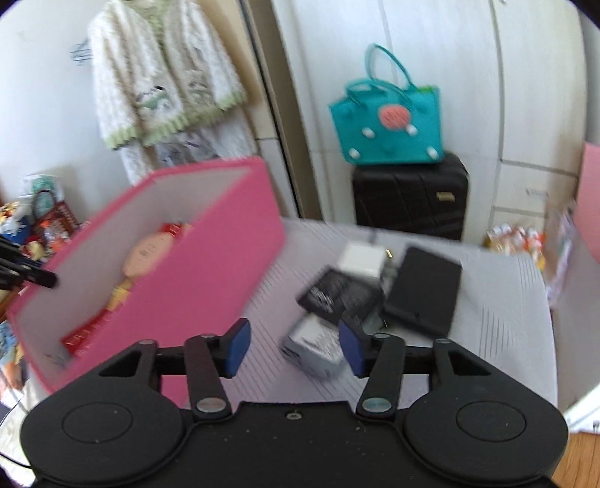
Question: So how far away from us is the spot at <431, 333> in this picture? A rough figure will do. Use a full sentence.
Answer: From where the picture was taken, the spot at <431, 333> is about 0.20 m away.

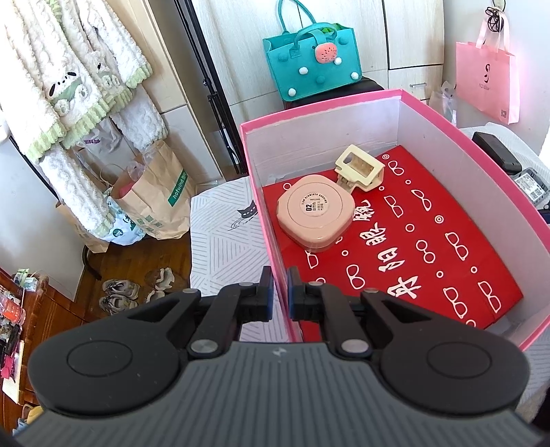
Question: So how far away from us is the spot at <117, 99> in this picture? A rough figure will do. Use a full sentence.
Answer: From where the picture was taken, the spot at <117, 99> is about 0.67 m away.

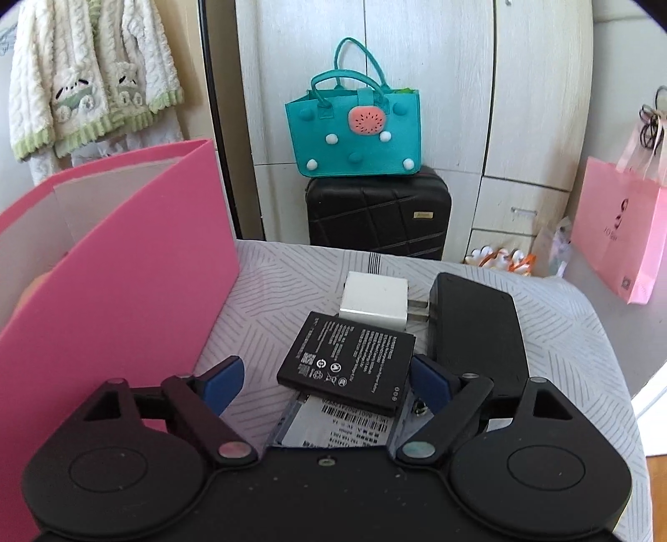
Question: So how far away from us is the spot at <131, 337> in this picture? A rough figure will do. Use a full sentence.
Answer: From where the picture was taken, the spot at <131, 337> is about 0.12 m away.

